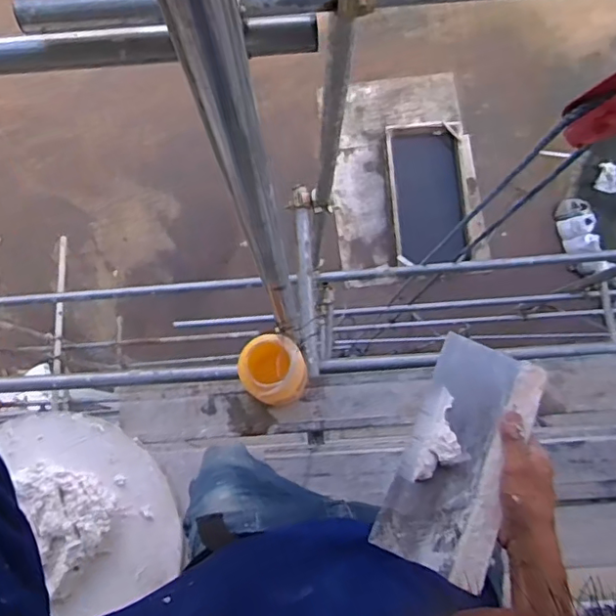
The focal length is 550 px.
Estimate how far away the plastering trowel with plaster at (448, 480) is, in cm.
59.7
